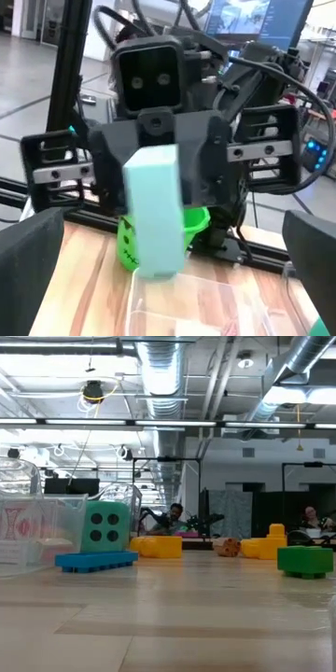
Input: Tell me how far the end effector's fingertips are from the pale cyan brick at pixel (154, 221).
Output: 1.6 cm
